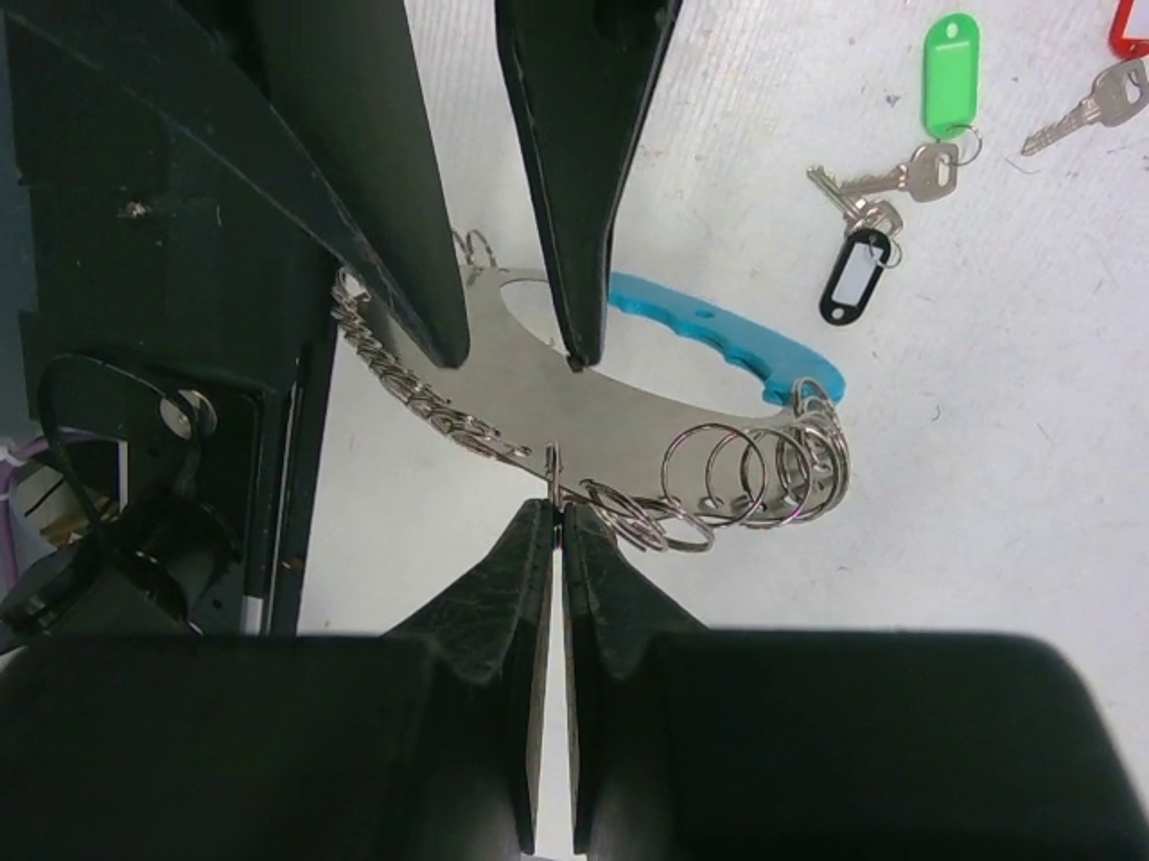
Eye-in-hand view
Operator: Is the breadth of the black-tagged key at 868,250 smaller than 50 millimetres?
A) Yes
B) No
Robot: A
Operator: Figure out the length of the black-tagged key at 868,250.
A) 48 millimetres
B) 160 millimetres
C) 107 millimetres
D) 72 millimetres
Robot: A
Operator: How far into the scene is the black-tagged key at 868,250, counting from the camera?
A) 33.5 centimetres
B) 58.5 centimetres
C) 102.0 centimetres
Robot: A
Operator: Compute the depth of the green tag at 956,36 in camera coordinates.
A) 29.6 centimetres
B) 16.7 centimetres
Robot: A
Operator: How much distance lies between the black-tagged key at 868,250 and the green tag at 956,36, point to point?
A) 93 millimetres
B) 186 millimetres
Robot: A
